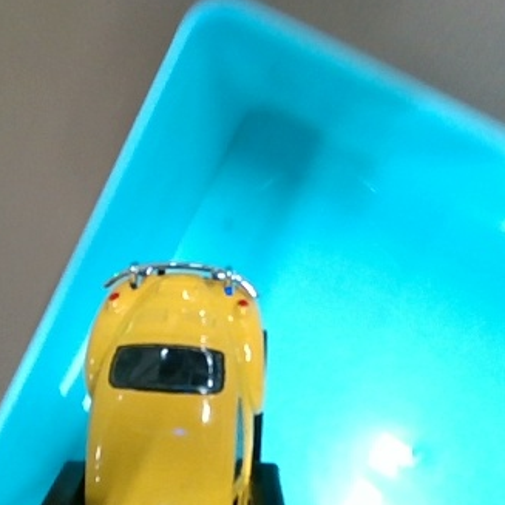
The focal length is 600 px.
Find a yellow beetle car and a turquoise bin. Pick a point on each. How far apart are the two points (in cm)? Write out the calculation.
Yellow beetle car: pixel (175, 343), depth ≈ 14.0 cm
Turquoise bin: pixel (484, 309), depth ≈ 26.6 cm
Offset across the image ≈ 13.0 cm
Depth offset = 26.6 − 14.0 = 12.6 cm
Distance = √(offset across the image² + depth offset²) = √(13.0² + 12.6²) = 18.1 cm
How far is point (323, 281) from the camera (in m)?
0.28
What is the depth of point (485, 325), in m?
0.27
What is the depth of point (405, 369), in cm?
27.5
